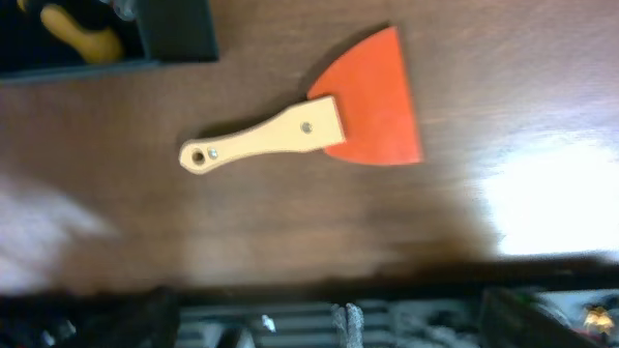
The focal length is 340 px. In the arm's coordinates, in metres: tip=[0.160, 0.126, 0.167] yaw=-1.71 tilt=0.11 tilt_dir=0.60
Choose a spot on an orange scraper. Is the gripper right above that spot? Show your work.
Orange scraper: at (355, 121)
Spot straight below the gripper: (346, 151)
Offset right in the image ~ 0.006 m
Offset up in the image ~ 0.023 m
Image right, in the arm's axes = (cos(yaw), sin(yaw)) = (cos(-1.71), sin(-1.71)) = (-0.139, -0.990)
Image up, in the arm's axes = (-sin(yaw), cos(yaw)) = (0.990, -0.139)
Move = offset right * image right + offset up * image up = 0.006 * (-0.139, -0.990) + 0.023 * (0.990, -0.139) = (0.022, -0.009) m
Goal = tip + move = (0.160, 0.126) + (0.022, -0.009) = (0.182, 0.117) m
Distance to move = sqrt(0.022**2 + (-0.009)**2) = 0.024 m
Lined up (within 0.02 m)? 0.024 >= 0.02, so no
